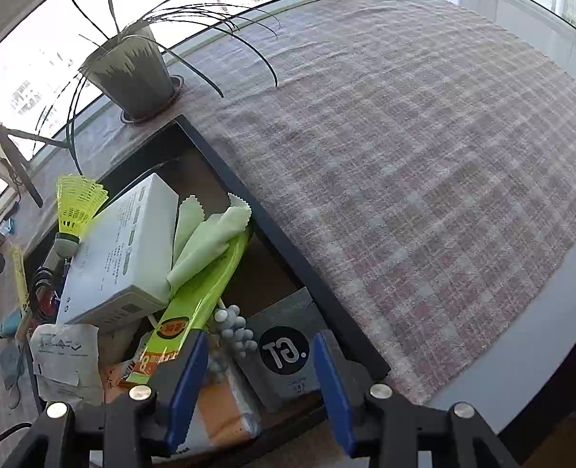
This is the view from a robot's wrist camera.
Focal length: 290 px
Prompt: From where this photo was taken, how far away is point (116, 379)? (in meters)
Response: Approx. 0.173m.

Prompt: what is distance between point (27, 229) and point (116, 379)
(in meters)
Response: Approx. 0.454m.

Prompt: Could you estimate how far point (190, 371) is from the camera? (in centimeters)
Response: Approx. 8.4cm.

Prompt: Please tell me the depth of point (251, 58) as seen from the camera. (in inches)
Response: Approx. 17.7in.

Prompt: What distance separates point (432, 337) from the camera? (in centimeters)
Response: Approx. 20.4cm.

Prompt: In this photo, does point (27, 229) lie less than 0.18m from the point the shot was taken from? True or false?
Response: False.

